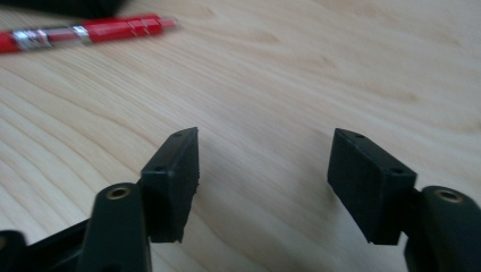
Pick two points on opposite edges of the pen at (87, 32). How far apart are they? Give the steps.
Real size ~ 1.4 cm
Edge pixels: (86, 20), (88, 43)
Size in pixels = sqrt((88 - 86)**2 + (43 - 20)**2) = 23 px
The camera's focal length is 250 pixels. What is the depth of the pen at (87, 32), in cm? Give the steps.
Depth = focal length * real size / size in pixels = 250 * 1.4 / 23 = 15.2 cm
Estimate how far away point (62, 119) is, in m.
0.126
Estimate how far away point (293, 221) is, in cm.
10.1
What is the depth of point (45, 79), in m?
0.140
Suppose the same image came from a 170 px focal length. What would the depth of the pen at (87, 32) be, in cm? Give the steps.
Depth = focal length * real size / size in pixels = 170 * 1.4 / 23 = 10.3 cm
